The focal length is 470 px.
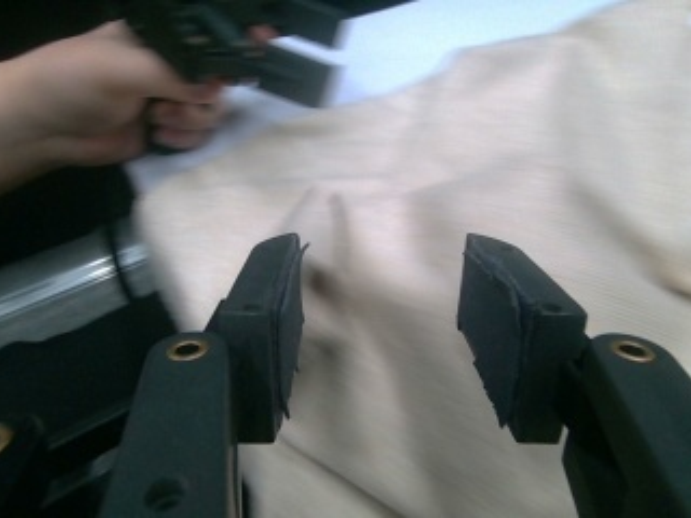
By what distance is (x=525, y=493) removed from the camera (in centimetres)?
14.0

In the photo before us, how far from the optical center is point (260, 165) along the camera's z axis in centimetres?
27.7

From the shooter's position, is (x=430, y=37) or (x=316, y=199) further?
(x=430, y=37)

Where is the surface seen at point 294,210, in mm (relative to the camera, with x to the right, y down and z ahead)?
(-27, -25, 246)

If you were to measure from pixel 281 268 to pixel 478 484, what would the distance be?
10.0 cm

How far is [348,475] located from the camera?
147mm

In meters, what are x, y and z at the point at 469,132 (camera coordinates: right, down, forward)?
(0.076, -0.077, 0.287)

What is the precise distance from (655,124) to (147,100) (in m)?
0.30

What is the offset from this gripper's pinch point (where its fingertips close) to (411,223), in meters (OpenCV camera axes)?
(0.023, -0.024, 0.117)

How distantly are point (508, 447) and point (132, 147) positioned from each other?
26.6 cm

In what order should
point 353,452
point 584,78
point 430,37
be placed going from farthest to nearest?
point 430,37 → point 584,78 → point 353,452

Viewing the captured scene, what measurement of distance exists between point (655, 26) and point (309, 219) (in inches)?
11.96

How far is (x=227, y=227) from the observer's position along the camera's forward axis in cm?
24.1

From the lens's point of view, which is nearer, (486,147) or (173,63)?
(173,63)

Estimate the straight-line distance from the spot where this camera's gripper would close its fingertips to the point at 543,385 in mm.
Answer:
45

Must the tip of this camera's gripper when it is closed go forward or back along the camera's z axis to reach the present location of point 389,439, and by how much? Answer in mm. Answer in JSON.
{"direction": "forward", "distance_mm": 42}

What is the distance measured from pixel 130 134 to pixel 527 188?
9.14 inches

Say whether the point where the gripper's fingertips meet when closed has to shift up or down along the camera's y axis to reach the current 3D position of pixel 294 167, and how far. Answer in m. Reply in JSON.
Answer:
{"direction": "up", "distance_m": 0.060}

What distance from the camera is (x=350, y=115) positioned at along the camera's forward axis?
312 mm

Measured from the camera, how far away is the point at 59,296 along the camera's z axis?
3.760ft

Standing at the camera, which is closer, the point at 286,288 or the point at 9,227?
the point at 286,288

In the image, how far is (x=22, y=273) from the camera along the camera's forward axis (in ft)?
3.99

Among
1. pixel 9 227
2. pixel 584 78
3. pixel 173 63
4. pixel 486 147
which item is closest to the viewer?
pixel 173 63

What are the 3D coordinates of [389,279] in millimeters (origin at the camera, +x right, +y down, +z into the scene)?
(19, 9, 205)

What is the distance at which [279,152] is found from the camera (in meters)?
0.29

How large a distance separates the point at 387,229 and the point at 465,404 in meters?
0.10

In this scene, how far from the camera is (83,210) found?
1271 mm
